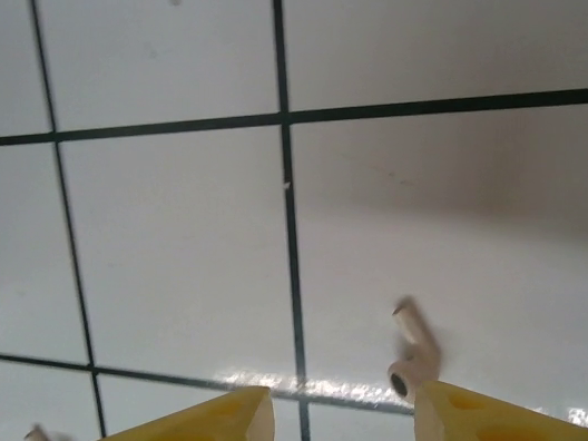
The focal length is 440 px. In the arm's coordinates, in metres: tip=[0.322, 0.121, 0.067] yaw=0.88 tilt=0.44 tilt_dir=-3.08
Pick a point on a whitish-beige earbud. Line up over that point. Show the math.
Whitish-beige earbud: pixel (420, 363)
Where the gripper would land: (392, 323)
Gap right in the image ≈ 0.010 m
Gap up in the image ≈ -0.012 m
Image right, in the arm's axes = (cos(yaw), sin(yaw)) = (cos(0.88), sin(0.88)) = (0.637, 0.771)
Image up, in the arm's axes = (-sin(yaw), cos(yaw)) = (-0.771, 0.637)
Move = gap right * image right + gap up * image up = 0.010 * (0.637, 0.771) + (-0.012) * (-0.771, 0.637) = (0.016, 0.000) m
Target = tip + move = (0.322, 0.121) + (0.016, 0.000) = (0.338, 0.121) m
Length of the move = sqrt(0.016^2 + 0.000^2) = 0.016 m
Already lined up (within 0.02 m)? 0.016 < 0.02, so yes
